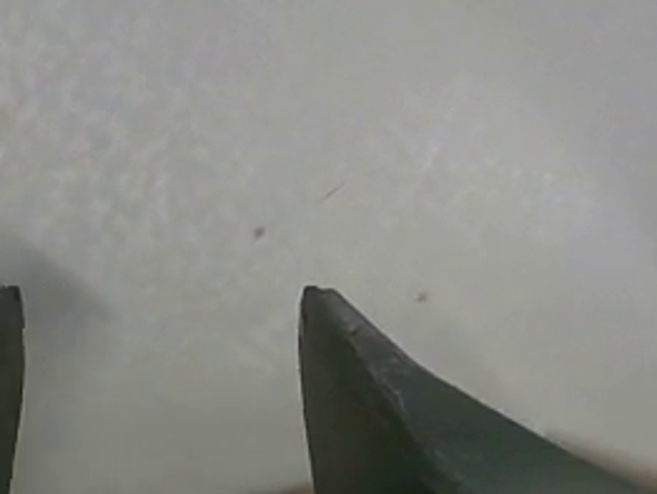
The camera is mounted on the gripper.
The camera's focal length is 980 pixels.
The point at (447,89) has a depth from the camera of 23 centimeters.
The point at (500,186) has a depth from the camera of 25 centimeters.
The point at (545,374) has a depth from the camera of 27 centimeters.
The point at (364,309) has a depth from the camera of 22 centimeters.
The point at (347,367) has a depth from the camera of 12 centimeters.
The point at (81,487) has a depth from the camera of 17 centimeters.
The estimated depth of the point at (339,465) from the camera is 12 centimeters.
